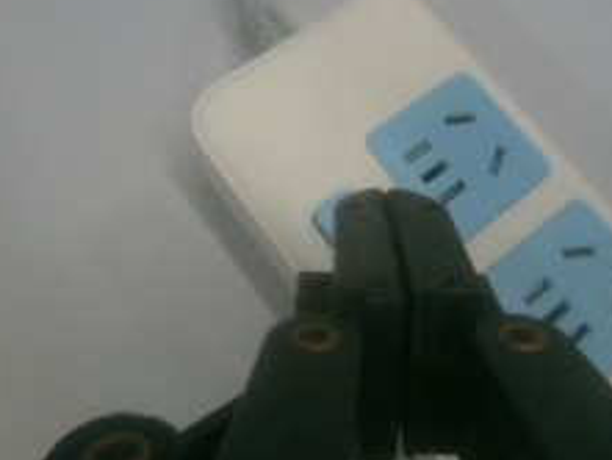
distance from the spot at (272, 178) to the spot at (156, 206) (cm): 4
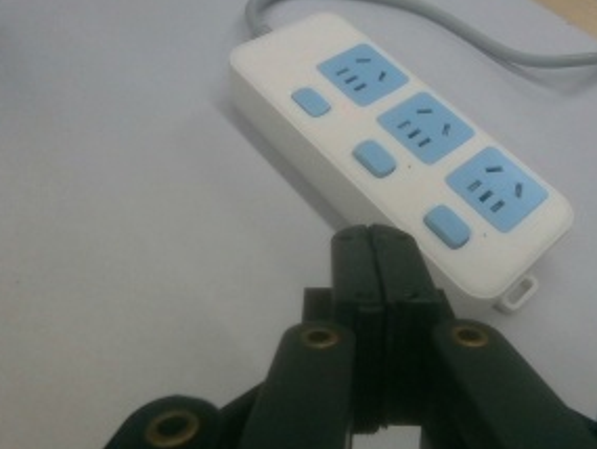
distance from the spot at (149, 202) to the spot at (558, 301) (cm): 19
